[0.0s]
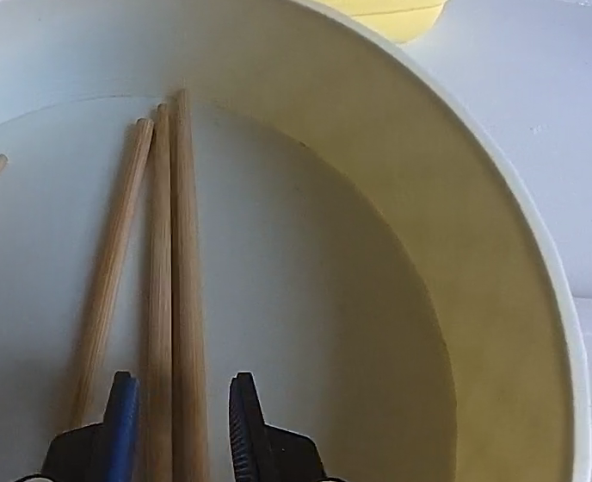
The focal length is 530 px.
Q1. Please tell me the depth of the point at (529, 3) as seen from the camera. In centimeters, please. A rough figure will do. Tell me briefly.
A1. 27 cm from the camera.

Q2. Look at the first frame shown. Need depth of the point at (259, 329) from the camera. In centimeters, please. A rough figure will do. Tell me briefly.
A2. I'd estimate 16 cm.

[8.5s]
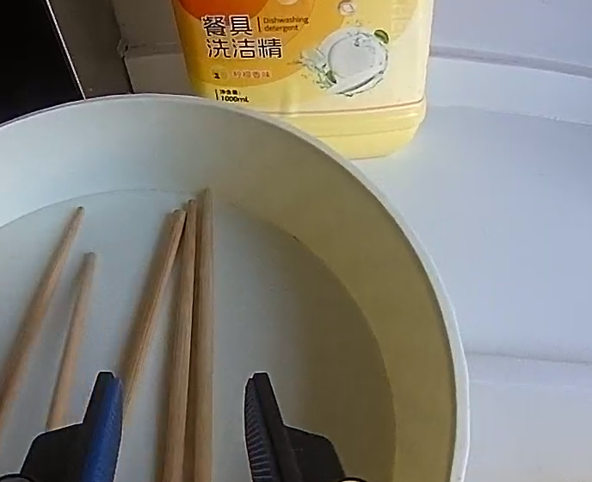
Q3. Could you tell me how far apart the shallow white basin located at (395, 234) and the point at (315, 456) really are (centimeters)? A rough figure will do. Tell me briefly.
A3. Just about 12 cm.

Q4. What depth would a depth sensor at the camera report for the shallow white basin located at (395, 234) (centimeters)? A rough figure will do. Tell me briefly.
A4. Roughly 19 cm from the viewpoint.

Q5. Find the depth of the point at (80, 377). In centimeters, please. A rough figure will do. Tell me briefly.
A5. It's about 21 cm away.

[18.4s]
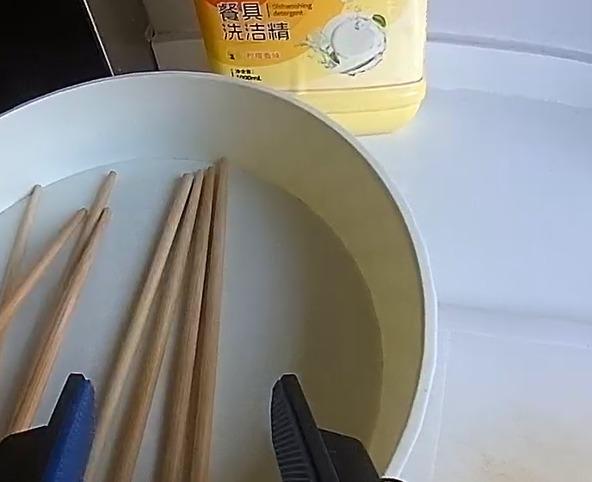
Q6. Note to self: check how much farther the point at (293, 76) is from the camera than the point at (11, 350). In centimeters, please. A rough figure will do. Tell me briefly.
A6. Around 7 cm, I think.

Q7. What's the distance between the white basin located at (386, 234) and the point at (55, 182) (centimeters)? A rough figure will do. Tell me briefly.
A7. 21 cm

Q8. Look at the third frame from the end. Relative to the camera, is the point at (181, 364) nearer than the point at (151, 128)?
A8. yes

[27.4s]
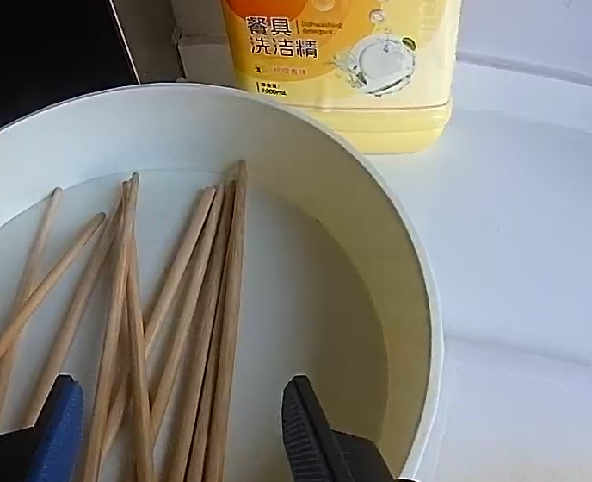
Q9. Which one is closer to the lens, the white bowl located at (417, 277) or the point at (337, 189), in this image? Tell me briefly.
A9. The white bowl located at (417, 277).

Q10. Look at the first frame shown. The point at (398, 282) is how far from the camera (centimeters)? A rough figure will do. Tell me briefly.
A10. About 17 cm.

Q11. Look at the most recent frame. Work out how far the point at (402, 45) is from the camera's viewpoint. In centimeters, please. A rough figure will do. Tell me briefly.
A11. The point at (402, 45) sits about 28 cm away.

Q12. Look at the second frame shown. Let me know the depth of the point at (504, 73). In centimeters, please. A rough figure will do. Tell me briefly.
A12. It's roughly 34 cm from the lens.

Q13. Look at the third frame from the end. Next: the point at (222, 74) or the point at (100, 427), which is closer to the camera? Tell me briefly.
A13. The point at (100, 427), I think.

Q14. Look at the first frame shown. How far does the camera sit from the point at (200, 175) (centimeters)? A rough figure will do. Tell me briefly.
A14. Roughly 19 cm.

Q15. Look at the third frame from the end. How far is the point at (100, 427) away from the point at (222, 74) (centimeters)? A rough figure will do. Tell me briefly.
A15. 22 cm

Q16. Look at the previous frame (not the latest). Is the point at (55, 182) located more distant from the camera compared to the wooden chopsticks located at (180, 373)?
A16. yes

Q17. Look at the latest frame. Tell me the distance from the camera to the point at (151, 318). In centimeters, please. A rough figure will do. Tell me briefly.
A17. Close to 25 cm.

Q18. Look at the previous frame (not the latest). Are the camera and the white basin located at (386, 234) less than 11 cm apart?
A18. no

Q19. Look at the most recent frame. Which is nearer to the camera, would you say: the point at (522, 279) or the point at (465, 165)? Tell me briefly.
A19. The point at (522, 279) is closer to the camera.

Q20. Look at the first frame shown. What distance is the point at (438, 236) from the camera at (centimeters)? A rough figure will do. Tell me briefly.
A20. 15 cm or so.

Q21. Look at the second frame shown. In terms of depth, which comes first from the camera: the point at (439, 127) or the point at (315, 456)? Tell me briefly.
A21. The closer one is the point at (315, 456).

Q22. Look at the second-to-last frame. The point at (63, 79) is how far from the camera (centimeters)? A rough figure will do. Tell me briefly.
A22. It's about 33 cm away.

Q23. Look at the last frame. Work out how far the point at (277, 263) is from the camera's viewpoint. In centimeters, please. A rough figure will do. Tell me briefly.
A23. That's 27 cm.

